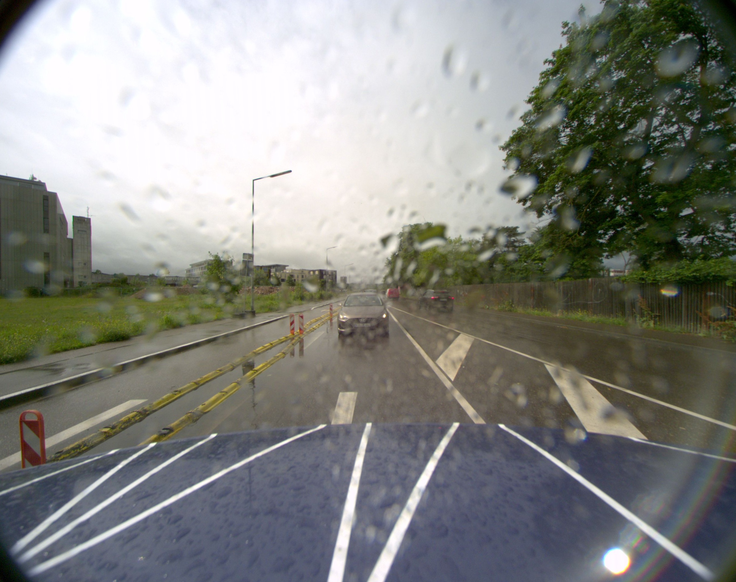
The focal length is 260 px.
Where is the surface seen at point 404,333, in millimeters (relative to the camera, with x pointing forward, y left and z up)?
(9849, -1351, -1516)

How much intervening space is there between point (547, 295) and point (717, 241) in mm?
12782

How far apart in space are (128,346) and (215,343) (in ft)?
7.22

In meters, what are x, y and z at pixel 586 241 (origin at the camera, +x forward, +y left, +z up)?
(20.10, -16.88, 4.10)

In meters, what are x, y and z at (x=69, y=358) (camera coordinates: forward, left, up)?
(6.21, 7.20, -1.54)

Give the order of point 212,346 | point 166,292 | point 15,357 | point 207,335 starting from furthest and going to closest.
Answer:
point 166,292 > point 207,335 > point 212,346 > point 15,357

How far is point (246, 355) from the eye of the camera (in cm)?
692

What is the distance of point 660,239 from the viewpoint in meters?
14.9

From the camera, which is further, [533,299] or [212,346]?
[533,299]

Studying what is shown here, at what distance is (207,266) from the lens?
2450cm

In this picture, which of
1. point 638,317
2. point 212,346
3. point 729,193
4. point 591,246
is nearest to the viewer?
point 212,346

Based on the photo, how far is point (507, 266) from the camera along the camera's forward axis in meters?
65.3

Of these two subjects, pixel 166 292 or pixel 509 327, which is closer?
pixel 509 327

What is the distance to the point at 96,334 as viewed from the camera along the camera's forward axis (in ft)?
24.1

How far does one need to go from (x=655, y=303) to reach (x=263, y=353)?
558 inches

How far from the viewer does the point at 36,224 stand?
5635 centimetres

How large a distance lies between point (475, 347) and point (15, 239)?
91.6 m

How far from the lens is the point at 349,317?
27.8 ft

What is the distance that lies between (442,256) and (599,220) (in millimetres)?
14158

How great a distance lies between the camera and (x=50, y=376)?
498cm

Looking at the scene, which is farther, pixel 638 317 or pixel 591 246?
pixel 591 246

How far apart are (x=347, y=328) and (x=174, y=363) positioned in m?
4.54

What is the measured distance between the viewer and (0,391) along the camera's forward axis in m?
4.27
